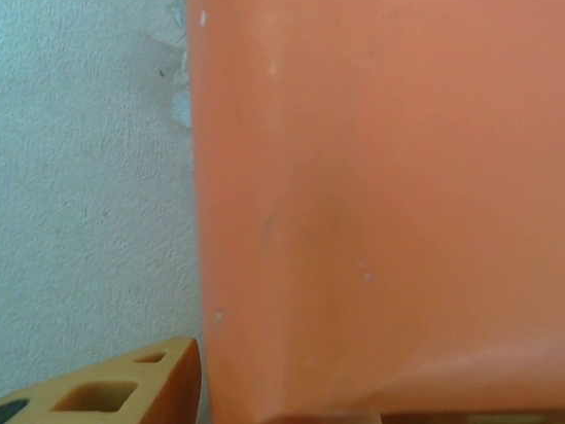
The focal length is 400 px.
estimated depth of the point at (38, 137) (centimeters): 10.9
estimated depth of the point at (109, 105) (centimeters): 11.3
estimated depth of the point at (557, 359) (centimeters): 5.3
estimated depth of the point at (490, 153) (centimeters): 5.4
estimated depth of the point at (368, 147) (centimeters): 5.6
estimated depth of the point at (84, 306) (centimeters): 10.3
